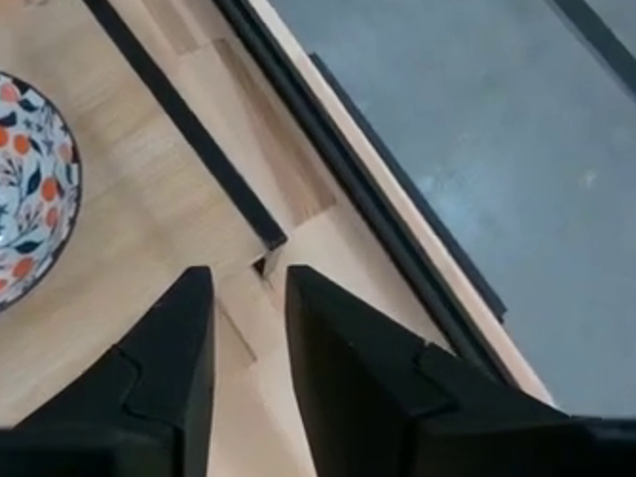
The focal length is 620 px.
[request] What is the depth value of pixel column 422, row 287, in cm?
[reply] 49.0 cm from the camera.
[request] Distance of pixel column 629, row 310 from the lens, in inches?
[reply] 60.7 in.
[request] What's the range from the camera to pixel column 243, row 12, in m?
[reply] 0.519 m from the camera.
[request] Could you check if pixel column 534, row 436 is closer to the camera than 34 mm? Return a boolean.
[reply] false
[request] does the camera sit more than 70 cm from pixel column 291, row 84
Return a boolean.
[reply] false
